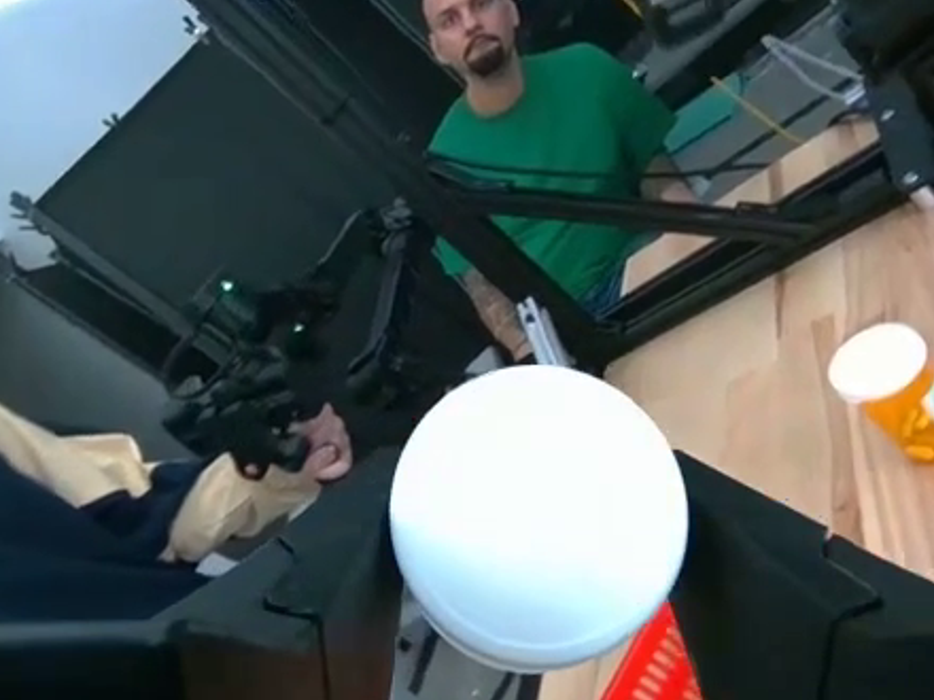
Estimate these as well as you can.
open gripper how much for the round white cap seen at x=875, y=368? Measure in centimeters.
4.6
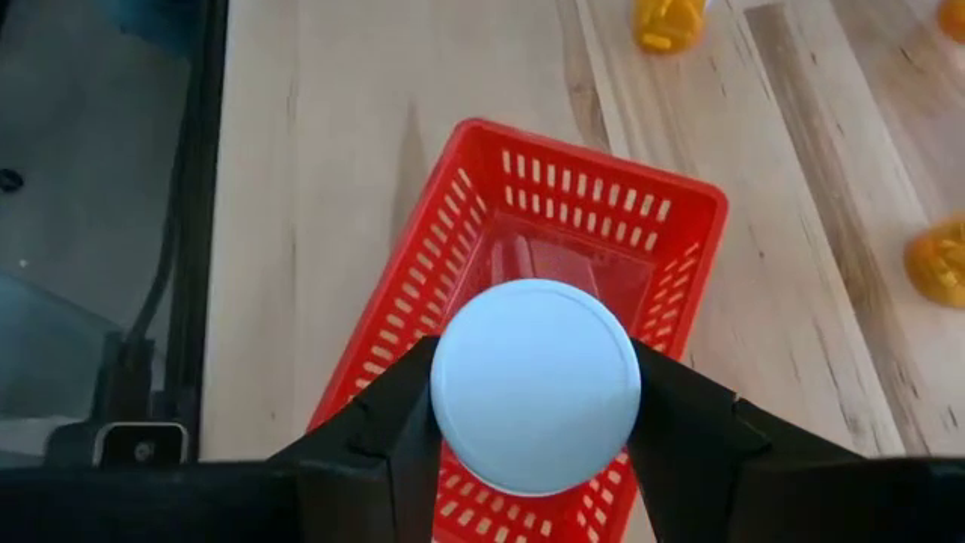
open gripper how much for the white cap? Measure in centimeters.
3.5
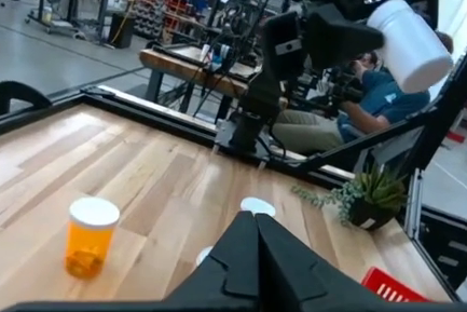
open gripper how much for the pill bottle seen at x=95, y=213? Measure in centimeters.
3.9
